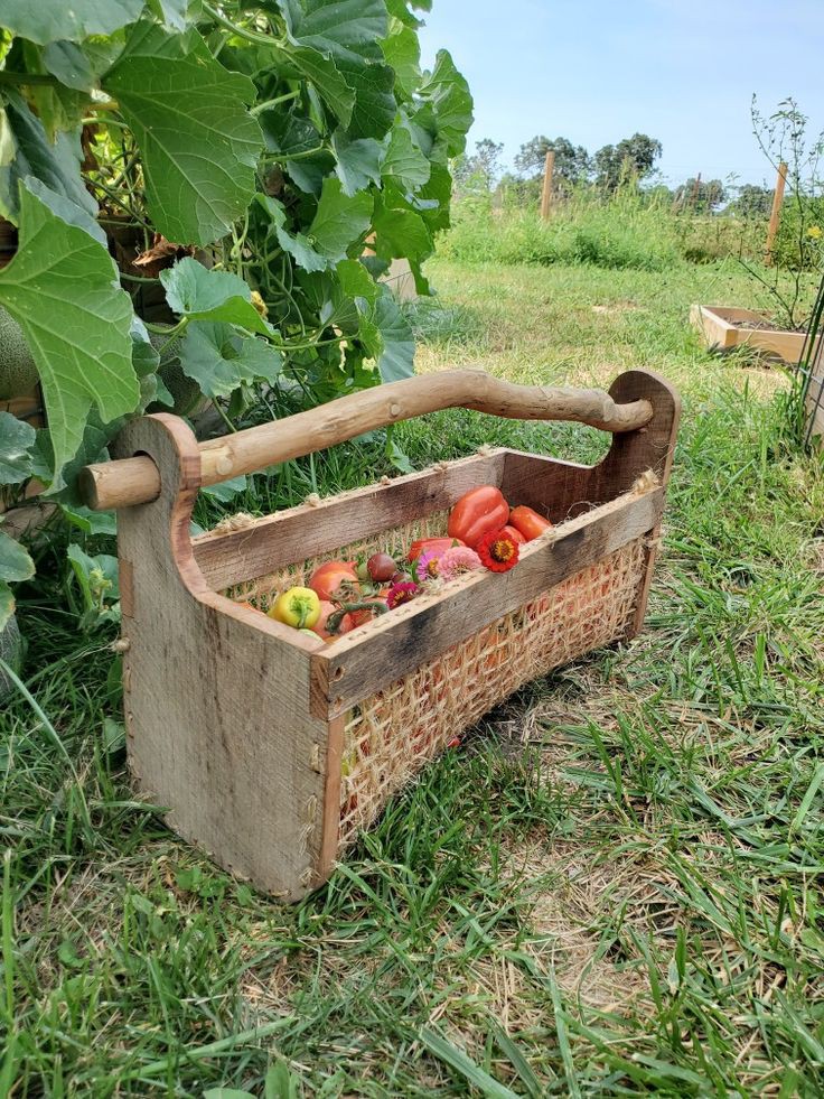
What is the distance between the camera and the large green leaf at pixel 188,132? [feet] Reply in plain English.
Estimated at 4.0 feet.
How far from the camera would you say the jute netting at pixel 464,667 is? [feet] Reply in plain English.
About 4.2 feet.
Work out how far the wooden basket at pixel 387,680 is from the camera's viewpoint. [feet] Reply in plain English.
The wooden basket at pixel 387,680 sits about 3.7 feet away.
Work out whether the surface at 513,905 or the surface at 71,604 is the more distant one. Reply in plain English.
I think the surface at 71,604.
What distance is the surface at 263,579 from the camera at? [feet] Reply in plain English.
About 4.3 feet.
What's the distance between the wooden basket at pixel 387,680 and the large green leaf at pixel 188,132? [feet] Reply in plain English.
approx 1.6 feet
